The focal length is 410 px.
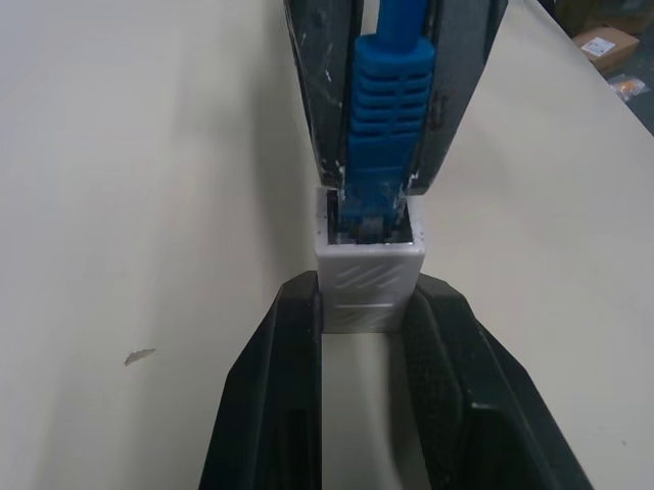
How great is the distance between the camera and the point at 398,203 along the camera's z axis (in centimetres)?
7.3

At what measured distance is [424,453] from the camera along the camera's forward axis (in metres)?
0.072

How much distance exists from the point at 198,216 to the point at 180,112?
0.188 feet

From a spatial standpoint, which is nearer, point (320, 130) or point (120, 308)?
point (320, 130)

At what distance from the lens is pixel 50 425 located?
0.087 m

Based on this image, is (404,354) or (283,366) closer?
(283,366)

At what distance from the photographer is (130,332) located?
99mm

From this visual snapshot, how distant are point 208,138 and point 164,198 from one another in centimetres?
3.2

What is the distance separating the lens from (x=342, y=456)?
82 millimetres

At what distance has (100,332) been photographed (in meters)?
0.099

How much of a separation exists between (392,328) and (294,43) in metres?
0.064

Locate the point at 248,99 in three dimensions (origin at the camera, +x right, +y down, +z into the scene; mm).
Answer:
(-31, -59, 160)

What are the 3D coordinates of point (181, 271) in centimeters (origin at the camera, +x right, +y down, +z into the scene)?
(-3.9, 0.7, 10.9)

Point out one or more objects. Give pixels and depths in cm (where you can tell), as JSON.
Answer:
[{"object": "white coupler", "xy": [370, 280], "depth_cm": 8.0}, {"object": "blue cable", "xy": [387, 113]}]

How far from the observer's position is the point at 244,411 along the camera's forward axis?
6.0cm

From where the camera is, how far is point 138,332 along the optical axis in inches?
3.88

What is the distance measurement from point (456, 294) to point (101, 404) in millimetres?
81
